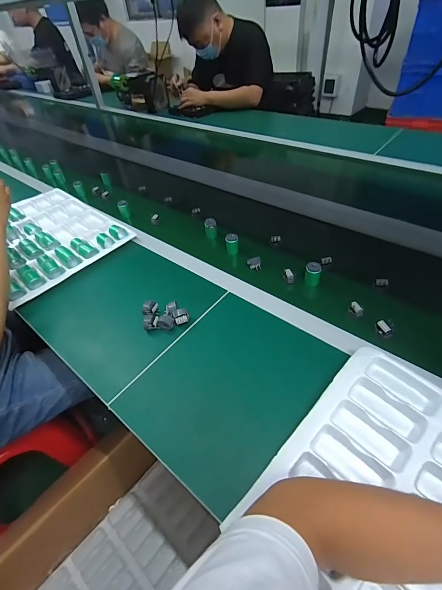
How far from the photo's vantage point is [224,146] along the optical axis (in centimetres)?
165.1

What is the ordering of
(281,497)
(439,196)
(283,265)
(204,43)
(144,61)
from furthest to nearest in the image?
(144,61) → (204,43) → (439,196) → (283,265) → (281,497)

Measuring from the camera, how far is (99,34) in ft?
6.01

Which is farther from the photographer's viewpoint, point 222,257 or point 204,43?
point 204,43

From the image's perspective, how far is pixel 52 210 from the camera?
86.2cm

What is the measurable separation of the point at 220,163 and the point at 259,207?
90.3 cm

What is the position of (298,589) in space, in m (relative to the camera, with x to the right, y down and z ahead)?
(0.057, 0.215, 0.219)

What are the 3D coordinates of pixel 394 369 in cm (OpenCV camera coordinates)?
(25.0, 10.7, 43.1)

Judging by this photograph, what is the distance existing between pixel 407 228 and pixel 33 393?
0.93m

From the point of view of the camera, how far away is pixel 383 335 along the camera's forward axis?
500mm

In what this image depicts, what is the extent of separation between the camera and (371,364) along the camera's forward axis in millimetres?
433

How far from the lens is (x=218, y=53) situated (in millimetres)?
1446

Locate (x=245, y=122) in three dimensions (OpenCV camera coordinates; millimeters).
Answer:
(123, -856, 1488)

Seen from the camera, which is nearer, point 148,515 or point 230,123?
point 148,515

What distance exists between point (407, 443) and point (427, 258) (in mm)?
445

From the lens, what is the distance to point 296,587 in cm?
21.8

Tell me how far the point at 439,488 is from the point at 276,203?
764 mm

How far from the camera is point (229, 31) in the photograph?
1.41 metres

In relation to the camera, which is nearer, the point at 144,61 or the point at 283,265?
the point at 283,265

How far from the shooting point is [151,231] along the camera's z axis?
83.2cm

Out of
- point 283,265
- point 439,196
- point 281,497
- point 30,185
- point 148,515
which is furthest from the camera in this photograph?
point 439,196

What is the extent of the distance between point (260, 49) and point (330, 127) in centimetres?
56.3

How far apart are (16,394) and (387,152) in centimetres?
223.4
